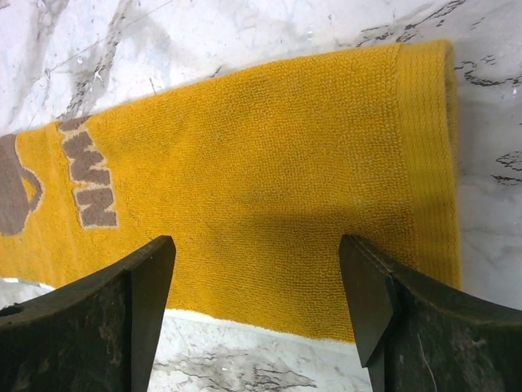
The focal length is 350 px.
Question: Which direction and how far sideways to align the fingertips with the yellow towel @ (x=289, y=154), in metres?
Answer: right by 0.014

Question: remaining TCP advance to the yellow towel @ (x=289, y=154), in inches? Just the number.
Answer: 1.0

